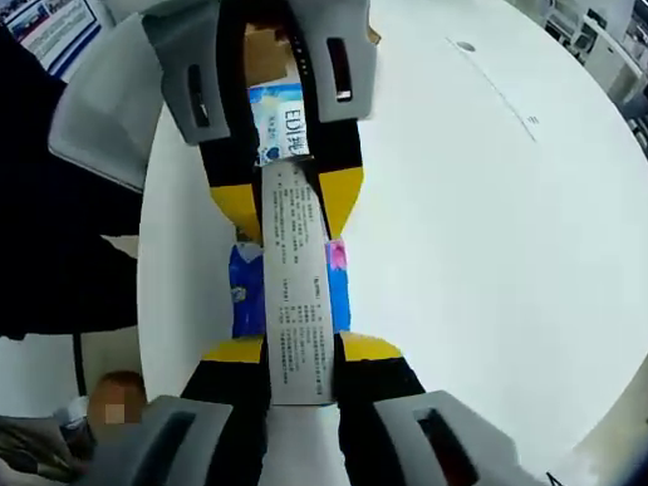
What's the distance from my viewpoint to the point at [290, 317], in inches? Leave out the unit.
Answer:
4.4
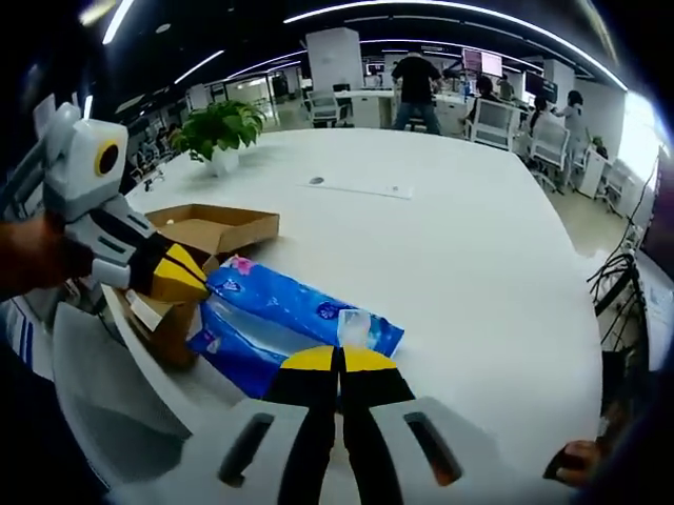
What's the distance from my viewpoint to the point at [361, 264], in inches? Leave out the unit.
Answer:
13.8
